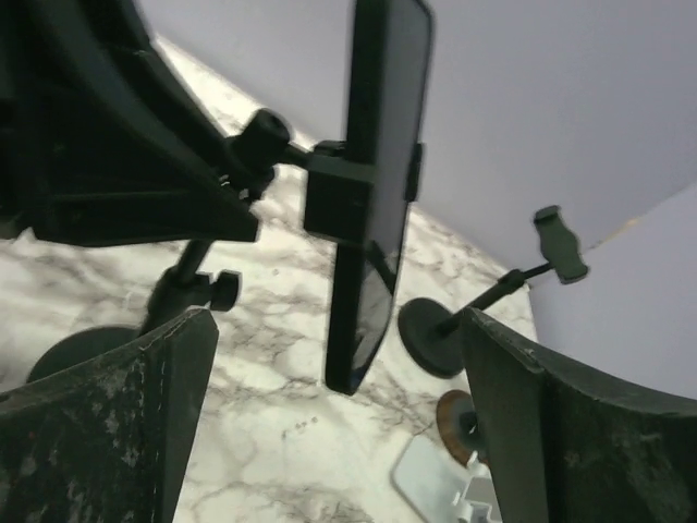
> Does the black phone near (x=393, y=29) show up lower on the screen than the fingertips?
No.
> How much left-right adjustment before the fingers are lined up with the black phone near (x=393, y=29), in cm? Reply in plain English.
To line the gripper up with the black phone near (x=393, y=29), it needs to move 2 cm right.
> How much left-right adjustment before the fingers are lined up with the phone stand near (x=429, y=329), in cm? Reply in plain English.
To line the gripper up with the phone stand near (x=429, y=329), it needs to move 11 cm right.
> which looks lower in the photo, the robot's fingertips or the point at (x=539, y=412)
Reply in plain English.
In the photo, the point at (x=539, y=412) appears lower than the robot's fingertips.
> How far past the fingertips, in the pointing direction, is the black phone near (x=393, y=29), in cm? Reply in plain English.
The fingertips would draw even with the black phone near (x=393, y=29) after a forward move of 5 cm.
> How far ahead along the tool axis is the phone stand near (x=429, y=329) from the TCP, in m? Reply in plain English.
The remaining forward travel before the fingers are even with the phone stand near (x=429, y=329) is 0.21 m.
